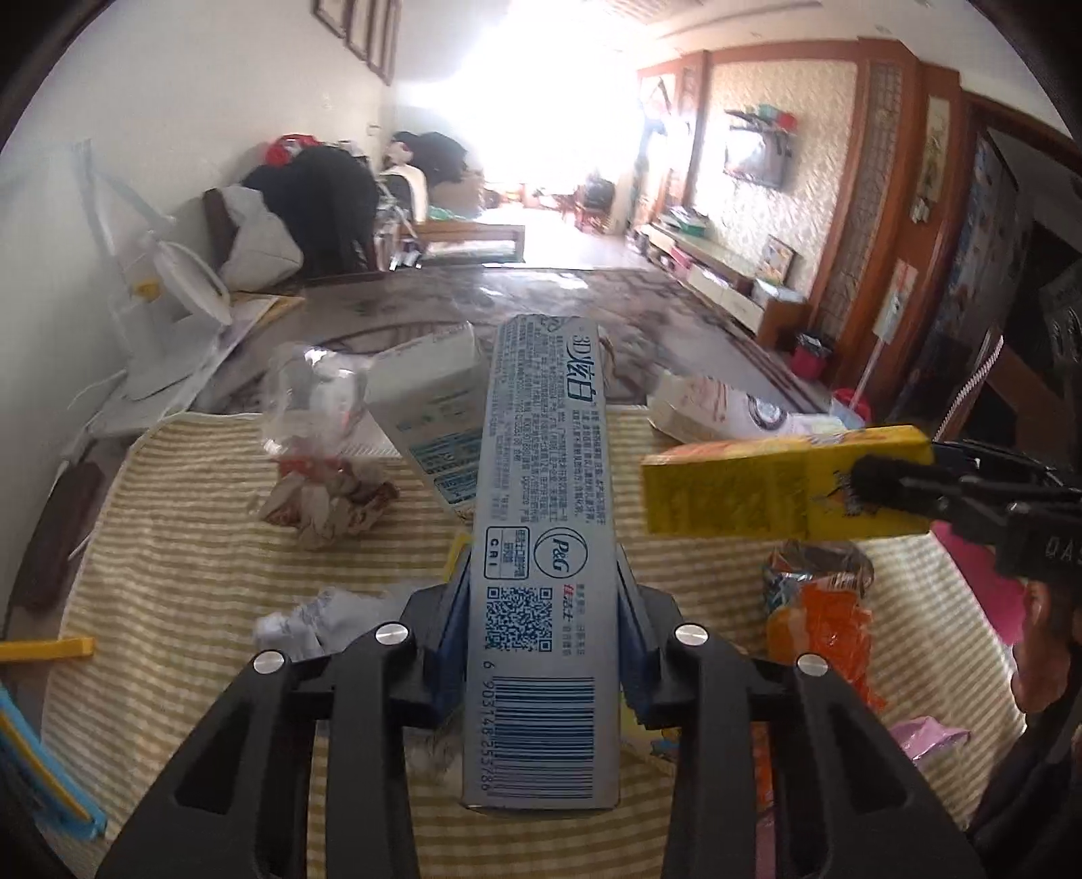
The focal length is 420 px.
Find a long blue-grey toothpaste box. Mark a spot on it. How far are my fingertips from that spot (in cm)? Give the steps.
Where the fingertips would meet: at (540, 564), depth ≈ 13.1 cm
Long blue-grey toothpaste box: at (545, 487), depth ≈ 11.0 cm
Forward = object depth - fingertip depth = 11.0 - 13.1 = -2.1 cm
Right of the fingertips ≈ 0.1 cm
Down from the fingertips ≈ -2.7 cm
Straight-line distance = sqrt(forward^2 + right^2 + down^2) = sqrt((-2.1)^2 + 0.1^2 + (-2.7)^2) = 3.4 cm
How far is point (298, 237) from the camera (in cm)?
60.4
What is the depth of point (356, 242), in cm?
73.0
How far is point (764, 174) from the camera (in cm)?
225.0
